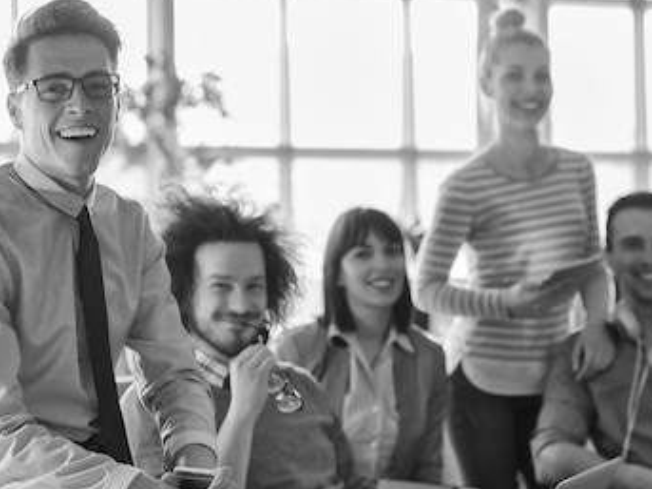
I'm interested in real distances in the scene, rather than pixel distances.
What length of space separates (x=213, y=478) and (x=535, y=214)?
6.53ft

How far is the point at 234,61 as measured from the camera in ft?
29.9

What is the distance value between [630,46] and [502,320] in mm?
7006

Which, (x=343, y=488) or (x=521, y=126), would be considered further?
(x=521, y=126)

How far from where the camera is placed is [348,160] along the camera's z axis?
30.7ft

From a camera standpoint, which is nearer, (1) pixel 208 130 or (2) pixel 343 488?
(2) pixel 343 488

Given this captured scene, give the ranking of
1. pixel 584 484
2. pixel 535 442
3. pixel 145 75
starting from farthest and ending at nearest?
pixel 145 75 > pixel 535 442 > pixel 584 484

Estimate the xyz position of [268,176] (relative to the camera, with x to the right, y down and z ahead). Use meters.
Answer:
(-0.34, -0.41, 9.17)

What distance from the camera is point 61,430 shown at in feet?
6.19

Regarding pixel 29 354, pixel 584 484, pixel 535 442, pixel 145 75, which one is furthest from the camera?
pixel 145 75

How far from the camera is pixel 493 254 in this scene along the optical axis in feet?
12.3

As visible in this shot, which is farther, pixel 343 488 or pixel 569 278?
pixel 569 278

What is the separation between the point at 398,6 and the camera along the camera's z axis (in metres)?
9.60

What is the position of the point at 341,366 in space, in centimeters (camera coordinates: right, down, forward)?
(3, 27, 341)

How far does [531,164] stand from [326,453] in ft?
4.03

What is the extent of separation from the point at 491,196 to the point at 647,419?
680 mm

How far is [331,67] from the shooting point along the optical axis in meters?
9.40

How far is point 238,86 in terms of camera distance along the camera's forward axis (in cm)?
911

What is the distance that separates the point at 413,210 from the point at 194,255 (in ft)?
22.1

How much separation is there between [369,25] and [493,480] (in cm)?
626

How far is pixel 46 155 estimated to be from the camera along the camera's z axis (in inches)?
76.4

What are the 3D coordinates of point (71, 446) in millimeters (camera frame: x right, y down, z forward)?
(-292, 231, 1763)

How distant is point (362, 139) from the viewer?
9434 millimetres
